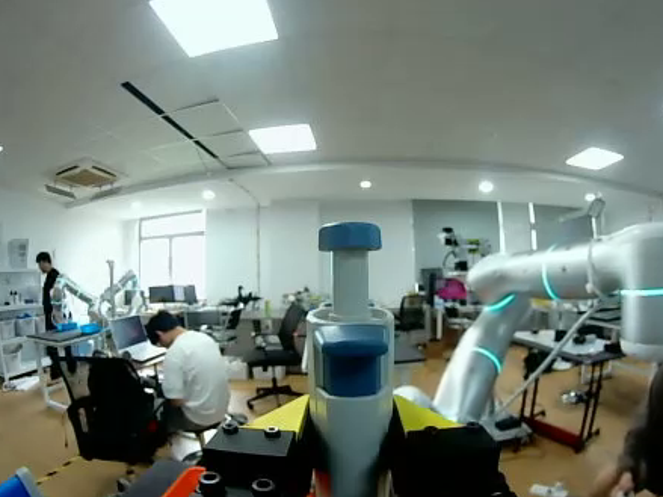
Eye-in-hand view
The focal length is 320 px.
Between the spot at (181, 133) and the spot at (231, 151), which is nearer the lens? spot at (181, 133)
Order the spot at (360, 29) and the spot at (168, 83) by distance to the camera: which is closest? spot at (360, 29)
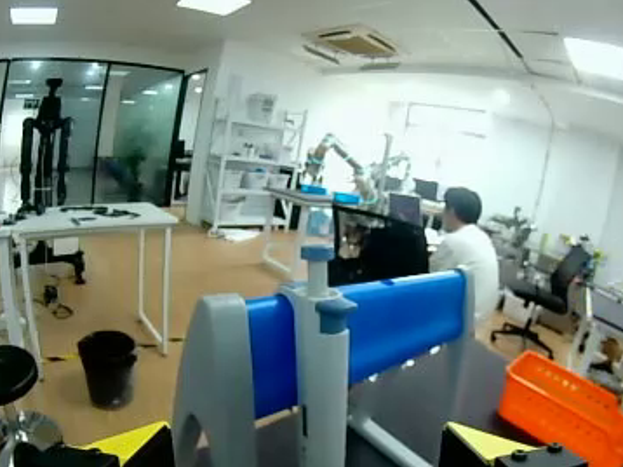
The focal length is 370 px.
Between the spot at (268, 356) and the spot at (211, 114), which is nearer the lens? spot at (268, 356)
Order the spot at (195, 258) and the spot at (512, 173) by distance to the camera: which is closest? spot at (195, 258)
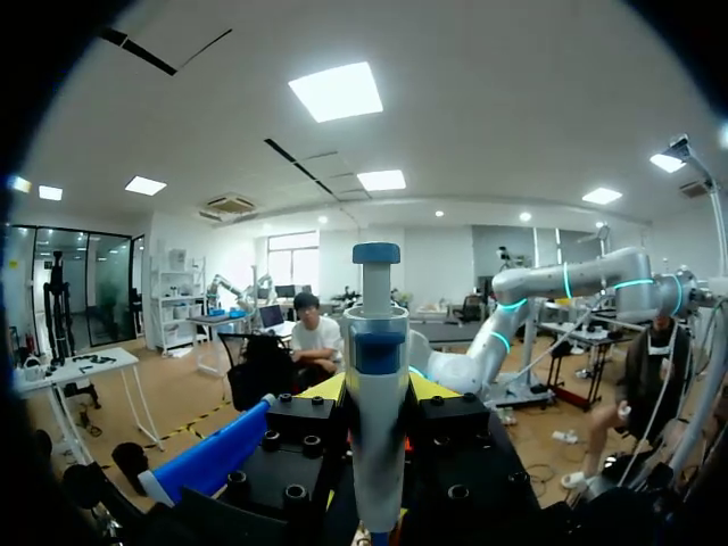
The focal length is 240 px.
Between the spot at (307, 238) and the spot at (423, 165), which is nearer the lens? spot at (423, 165)
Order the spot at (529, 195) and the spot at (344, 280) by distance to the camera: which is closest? spot at (529, 195)
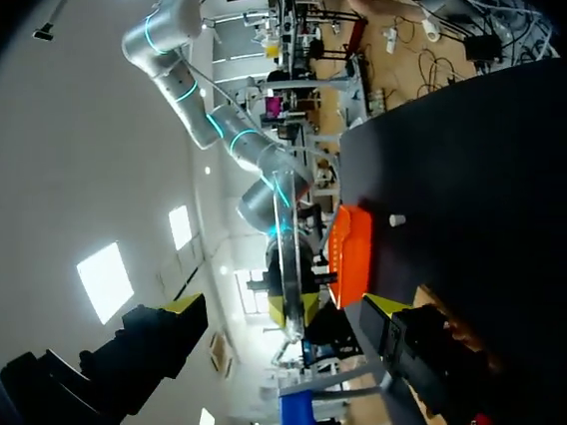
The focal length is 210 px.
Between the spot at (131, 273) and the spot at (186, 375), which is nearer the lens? spot at (131, 273)
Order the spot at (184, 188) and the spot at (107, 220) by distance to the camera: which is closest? spot at (107, 220)
